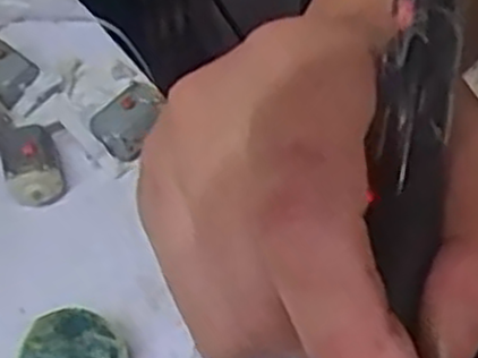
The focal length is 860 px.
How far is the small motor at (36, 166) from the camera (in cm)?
30.9
